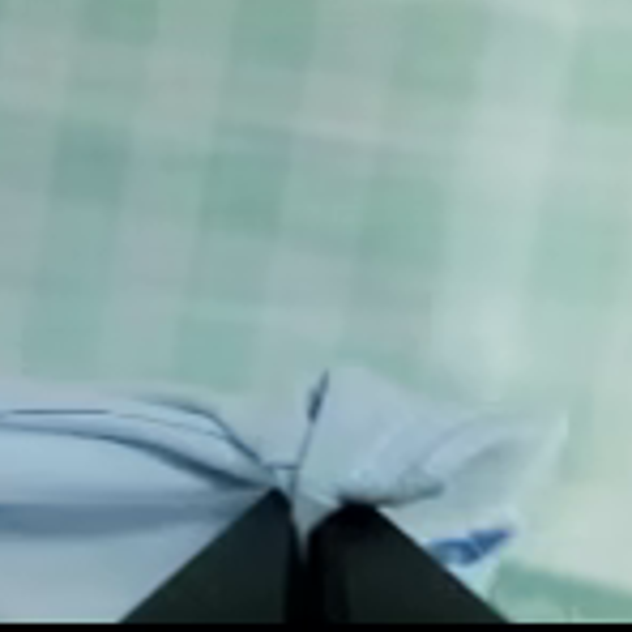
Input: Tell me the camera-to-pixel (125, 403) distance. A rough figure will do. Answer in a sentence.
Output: Pixel (125, 403) sits 49 centimeters from the camera.
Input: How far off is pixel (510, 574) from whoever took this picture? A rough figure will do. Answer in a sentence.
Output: Measured from the camera, pixel (510, 574) is 46 centimeters away.
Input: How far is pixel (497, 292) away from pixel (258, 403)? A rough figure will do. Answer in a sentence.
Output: A straight line from pixel (497, 292) to pixel (258, 403) would be 13 centimeters long.
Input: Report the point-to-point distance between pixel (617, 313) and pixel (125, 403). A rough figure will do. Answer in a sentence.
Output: The straight-line distance between pixel (617, 313) and pixel (125, 403) is 24 centimeters.
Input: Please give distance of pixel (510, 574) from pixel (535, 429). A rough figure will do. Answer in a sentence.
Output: Taking depth into account, pixel (510, 574) and pixel (535, 429) are 7 centimeters apart.
